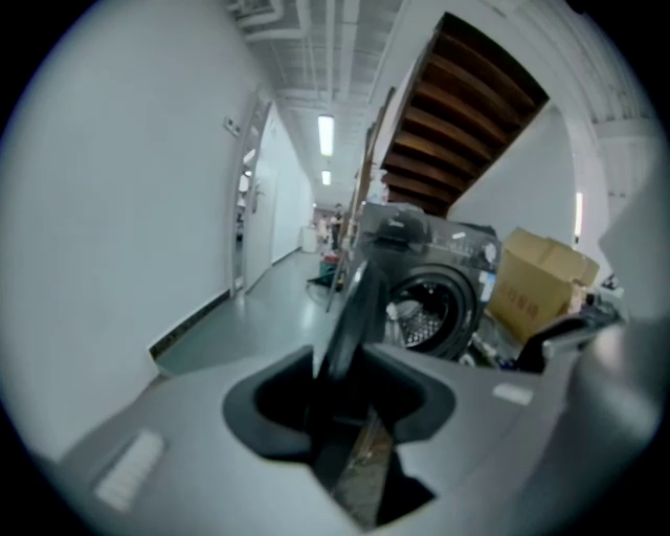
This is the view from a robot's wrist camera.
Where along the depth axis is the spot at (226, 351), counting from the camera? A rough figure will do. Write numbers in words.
seventy-nine centimetres
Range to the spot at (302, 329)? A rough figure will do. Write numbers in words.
one hundred nineteen centimetres
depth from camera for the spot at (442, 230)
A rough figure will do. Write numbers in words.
forty-four centimetres
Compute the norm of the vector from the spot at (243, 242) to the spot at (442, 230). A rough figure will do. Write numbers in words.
one hundred fifty-five centimetres
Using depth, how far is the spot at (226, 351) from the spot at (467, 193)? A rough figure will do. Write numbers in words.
three hundred two centimetres
